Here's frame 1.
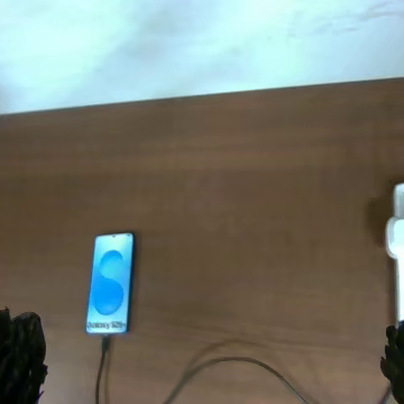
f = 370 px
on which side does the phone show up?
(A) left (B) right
(A) left

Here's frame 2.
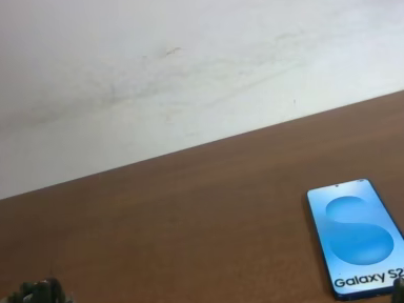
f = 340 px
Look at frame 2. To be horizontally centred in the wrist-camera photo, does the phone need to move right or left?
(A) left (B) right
(A) left

